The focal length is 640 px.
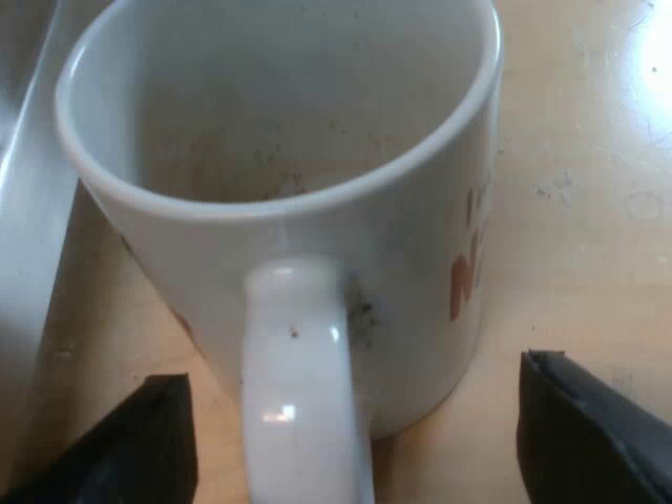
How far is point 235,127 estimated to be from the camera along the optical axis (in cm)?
17.0

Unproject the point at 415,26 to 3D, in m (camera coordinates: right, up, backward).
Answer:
(0.016, 0.053, -0.144)

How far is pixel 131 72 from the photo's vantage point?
0.444 ft

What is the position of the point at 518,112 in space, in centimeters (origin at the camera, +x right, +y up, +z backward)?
(6.3, 5.5, -23.6)

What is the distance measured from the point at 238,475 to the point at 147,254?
7.5cm

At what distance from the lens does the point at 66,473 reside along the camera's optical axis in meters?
0.078

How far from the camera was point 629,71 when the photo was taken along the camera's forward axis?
0.794 ft

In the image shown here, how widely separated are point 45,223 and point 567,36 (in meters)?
0.205

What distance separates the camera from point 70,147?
0.108m

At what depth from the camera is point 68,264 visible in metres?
0.217

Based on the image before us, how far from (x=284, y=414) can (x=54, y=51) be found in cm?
17.0

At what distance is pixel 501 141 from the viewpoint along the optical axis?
22.9cm

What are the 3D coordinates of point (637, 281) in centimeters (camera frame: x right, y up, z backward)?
(8.5, -0.5, -18.9)

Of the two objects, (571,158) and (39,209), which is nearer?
(39,209)

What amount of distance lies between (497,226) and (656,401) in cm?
6.9

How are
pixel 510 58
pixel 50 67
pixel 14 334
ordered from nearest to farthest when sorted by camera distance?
pixel 14 334 → pixel 50 67 → pixel 510 58

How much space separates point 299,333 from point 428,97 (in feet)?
0.266

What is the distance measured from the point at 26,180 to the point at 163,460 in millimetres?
115

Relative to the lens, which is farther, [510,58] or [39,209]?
[510,58]

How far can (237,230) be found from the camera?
0.337ft

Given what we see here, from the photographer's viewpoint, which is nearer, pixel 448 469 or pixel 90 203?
pixel 448 469

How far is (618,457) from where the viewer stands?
0.078m

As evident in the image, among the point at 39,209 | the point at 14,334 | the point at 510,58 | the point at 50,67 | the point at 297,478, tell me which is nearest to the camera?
the point at 297,478
